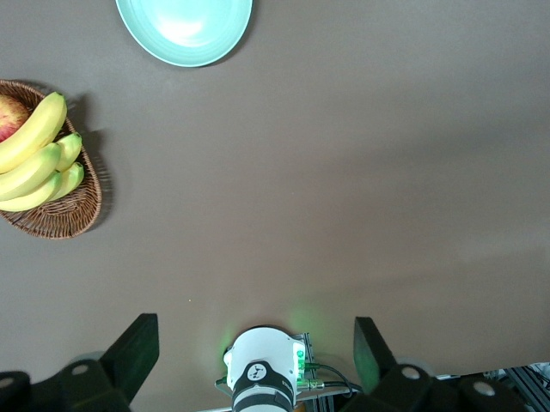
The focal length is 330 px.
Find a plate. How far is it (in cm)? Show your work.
Location: (187, 33)
Endpoints: (131, 33), (243, 33)
Size in pixels = 243 - 131 = 112 px
Real size ≈ 16.8 cm
Distance = focal length · real size / size in pixels = 330 · 16.8 / 112 = 49.5 cm
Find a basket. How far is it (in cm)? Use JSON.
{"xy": [64, 218], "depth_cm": 62.1}
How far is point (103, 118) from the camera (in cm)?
56.4
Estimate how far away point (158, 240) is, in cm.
65.5
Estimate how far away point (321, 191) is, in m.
0.62
